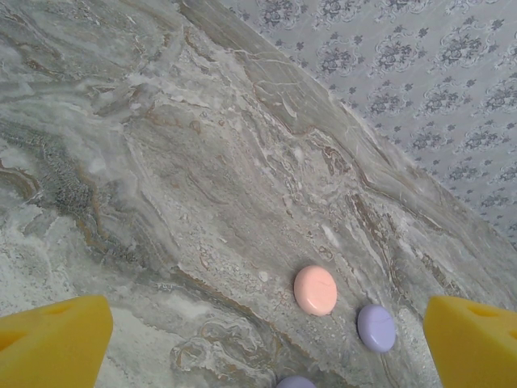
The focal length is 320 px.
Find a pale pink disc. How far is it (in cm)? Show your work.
Pixel: (315, 284)
Edge pixels: (315, 266), (315, 314)
Span in pixels = 314 - 266 = 48 px
Physical span: about 4.7 cm
Depth = focal length * physical span / span in pixels = 320 * 4.7 / 48 = 31.3 cm
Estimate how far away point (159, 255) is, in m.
0.259
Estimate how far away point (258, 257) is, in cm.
31.3
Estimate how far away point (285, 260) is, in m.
0.331
